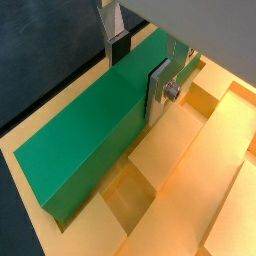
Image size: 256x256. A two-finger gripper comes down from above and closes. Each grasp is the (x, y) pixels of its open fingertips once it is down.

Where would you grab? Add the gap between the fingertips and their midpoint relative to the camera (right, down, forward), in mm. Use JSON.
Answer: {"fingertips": [[143, 124], [192, 171]], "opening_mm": 56, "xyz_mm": [39, 12, 148]}

